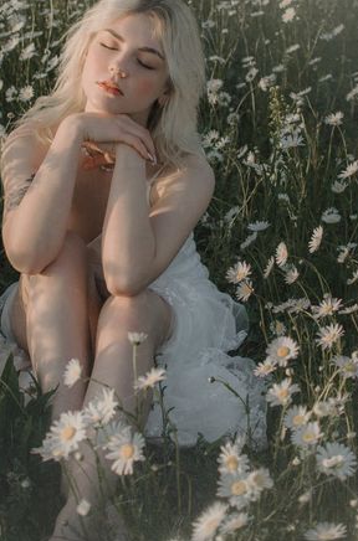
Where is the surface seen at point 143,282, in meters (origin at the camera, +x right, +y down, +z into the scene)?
(-0.07, 0.02, 2.53)

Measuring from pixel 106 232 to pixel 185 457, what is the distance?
20.4 inches

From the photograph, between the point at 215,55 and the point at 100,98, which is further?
the point at 215,55

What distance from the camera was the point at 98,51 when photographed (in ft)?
9.20

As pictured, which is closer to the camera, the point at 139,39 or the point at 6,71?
the point at 139,39

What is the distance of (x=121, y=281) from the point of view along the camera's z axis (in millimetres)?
2513

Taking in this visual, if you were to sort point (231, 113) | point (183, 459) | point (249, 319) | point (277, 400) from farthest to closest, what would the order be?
point (231, 113), point (249, 319), point (183, 459), point (277, 400)

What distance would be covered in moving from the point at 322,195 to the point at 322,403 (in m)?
1.69

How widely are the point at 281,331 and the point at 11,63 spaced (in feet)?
6.63

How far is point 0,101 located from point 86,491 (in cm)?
220

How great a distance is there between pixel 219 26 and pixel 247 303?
1743 mm

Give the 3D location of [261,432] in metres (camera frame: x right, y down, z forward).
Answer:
(0.18, 0.35, 2.65)

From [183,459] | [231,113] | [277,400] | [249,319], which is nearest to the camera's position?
[277,400]

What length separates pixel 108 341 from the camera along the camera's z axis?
7.94 ft

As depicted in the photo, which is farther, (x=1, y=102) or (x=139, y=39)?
(x=1, y=102)

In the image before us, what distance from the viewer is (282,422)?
209 cm

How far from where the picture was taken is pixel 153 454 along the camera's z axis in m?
2.66

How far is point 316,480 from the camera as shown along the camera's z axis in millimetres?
2146

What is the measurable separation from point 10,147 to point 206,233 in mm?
941

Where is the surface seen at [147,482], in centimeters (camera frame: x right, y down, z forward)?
(-5, 36, 208)

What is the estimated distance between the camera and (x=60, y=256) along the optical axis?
2630mm

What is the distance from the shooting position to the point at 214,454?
2632 millimetres

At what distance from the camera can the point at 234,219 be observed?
353 cm
